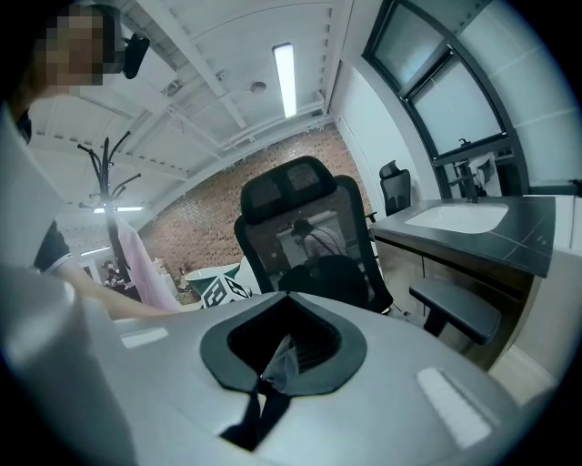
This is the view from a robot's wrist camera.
how far away is the point at (x=166, y=223) from the camera in this shot
I need it in mm. Roughly is fine.

2869

Estimate the real-world distance between the point at (x=200, y=170) and the point at (x=326, y=214). I need it in mm. Roughly is fine.

3347

Estimate the camera's range to the point at (x=183, y=131). I need it in mm. Roughly is fine.

1318

Find the distance between the point at (x=407, y=250) and the point at (x=166, y=223). I need it in mm. Roughly is fine.

4429

